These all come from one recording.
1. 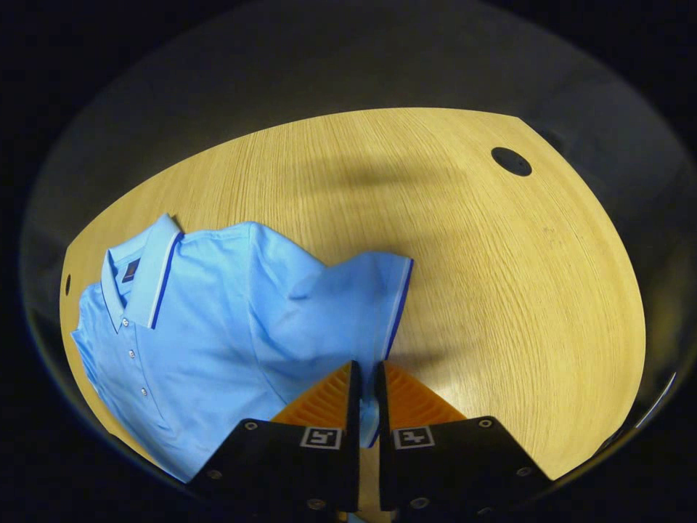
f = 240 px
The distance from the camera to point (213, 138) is 0.22 meters.
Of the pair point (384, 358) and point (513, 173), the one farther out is point (513, 173).
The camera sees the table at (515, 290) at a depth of 0.14 meters.
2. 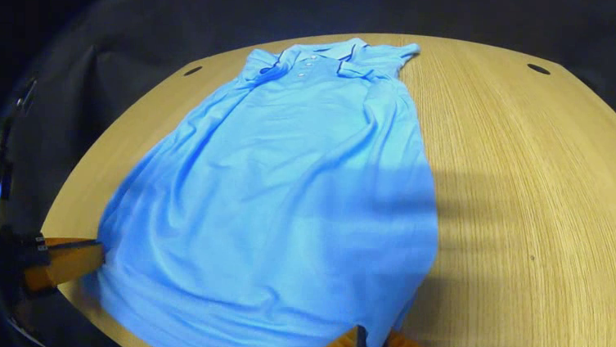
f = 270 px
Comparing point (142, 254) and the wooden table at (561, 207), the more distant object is point (142, 254).
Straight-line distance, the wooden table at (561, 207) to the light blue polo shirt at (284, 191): 0.23 meters.
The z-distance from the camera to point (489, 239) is 0.14 meters.
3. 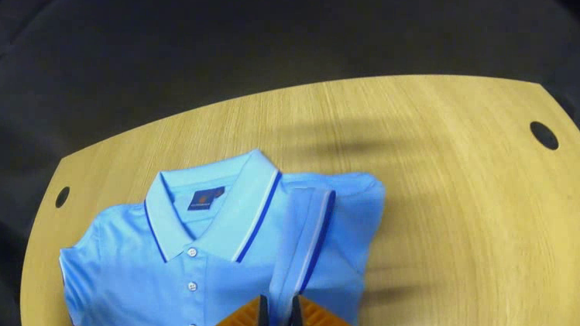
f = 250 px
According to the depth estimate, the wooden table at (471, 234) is 0.17 meters from the camera.
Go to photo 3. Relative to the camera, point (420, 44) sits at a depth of 0.25 meters.
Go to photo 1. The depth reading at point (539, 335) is 0.12 meters.
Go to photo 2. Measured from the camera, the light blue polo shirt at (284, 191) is 0.20 meters away.
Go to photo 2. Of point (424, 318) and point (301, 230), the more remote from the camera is point (301, 230).
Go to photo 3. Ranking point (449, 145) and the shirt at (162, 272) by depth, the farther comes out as point (449, 145).
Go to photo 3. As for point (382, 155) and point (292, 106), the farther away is point (292, 106).
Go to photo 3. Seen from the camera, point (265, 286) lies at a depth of 0.17 meters.
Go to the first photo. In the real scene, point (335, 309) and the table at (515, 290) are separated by 0.13 meters, point to point.
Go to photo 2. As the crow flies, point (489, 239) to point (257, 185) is 0.18 meters.
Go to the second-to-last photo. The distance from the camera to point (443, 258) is 0.14 meters.
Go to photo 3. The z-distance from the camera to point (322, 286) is 0.16 meters.
